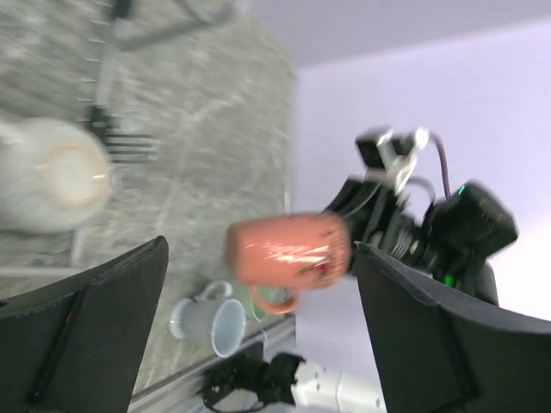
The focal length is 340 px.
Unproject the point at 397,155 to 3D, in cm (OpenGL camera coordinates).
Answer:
(13.1, 5.7, -35.9)

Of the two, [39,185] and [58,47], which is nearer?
[39,185]

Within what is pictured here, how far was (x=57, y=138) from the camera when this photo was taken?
0.844 ft

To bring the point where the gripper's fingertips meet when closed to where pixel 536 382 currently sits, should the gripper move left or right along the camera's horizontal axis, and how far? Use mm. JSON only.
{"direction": "right", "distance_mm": 46}

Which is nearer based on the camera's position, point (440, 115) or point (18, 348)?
point (18, 348)

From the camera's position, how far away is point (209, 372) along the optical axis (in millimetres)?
620

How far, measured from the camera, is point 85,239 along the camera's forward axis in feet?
1.349

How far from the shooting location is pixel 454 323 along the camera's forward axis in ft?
0.223

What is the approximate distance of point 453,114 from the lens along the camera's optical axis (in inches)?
31.27

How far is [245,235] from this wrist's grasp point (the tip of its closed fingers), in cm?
12.4

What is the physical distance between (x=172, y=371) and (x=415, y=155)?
0.486 metres

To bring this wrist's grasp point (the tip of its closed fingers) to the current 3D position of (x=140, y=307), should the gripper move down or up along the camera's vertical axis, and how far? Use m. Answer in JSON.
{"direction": "down", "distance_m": 0.018}

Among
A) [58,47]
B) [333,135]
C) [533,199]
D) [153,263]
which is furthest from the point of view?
[333,135]

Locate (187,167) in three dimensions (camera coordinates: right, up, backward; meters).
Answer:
(-0.147, 0.070, -0.568)

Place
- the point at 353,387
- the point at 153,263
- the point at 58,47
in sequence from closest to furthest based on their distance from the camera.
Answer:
1. the point at 153,263
2. the point at 58,47
3. the point at 353,387

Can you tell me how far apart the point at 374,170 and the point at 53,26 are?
39.5cm

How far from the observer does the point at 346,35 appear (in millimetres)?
805

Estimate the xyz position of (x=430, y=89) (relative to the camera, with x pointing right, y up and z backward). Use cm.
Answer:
(38.2, 29.1, -81.9)

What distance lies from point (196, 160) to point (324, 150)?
45.2 centimetres

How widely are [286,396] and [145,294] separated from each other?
0.556 m

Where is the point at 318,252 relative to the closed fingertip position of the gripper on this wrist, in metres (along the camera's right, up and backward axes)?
(0.043, -0.019, -0.132)

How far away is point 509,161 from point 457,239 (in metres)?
0.535

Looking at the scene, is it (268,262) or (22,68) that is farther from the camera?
(22,68)

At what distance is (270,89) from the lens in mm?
825

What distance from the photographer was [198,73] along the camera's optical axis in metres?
0.591

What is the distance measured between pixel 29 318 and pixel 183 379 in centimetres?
57.1

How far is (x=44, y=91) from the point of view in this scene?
367 mm
